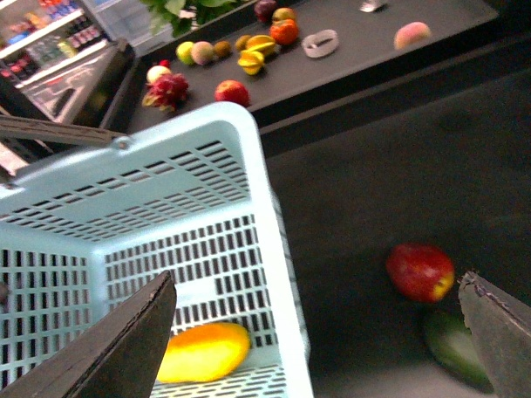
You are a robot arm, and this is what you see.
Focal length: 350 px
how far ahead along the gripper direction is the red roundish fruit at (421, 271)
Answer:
27.0 centimeters
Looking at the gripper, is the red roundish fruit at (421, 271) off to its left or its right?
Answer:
right
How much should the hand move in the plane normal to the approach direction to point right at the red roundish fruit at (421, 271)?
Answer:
right: 17.8 centimeters / down: 24.0 centimeters
